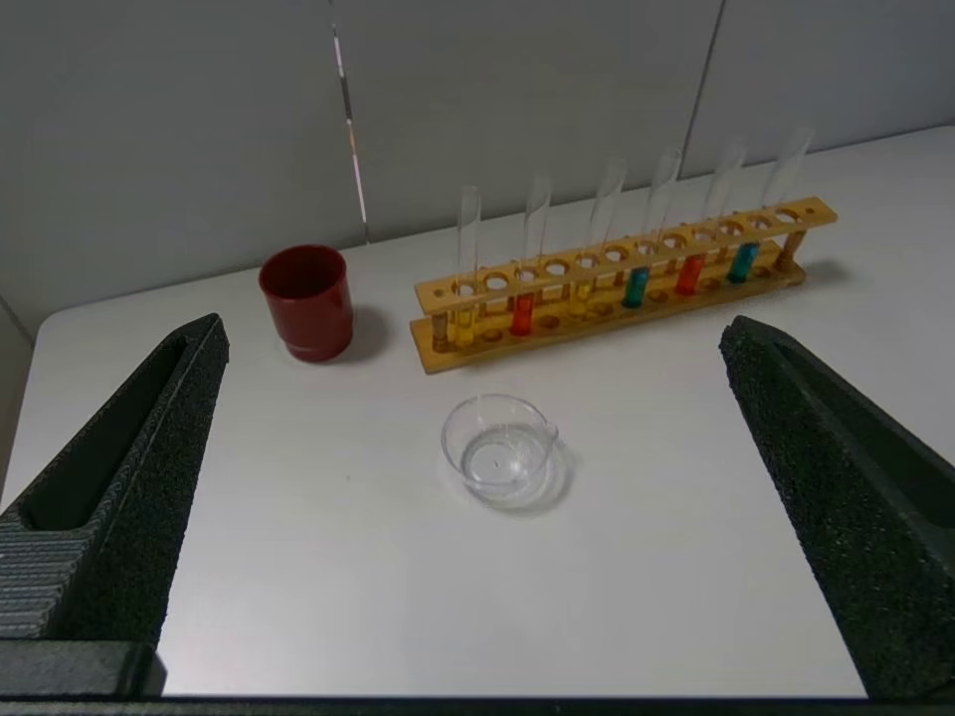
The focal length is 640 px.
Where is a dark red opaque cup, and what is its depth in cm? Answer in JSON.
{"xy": [303, 271], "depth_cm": 62.7}
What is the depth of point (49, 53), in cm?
53.9
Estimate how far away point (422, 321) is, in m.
0.641
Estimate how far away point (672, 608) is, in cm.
45.4
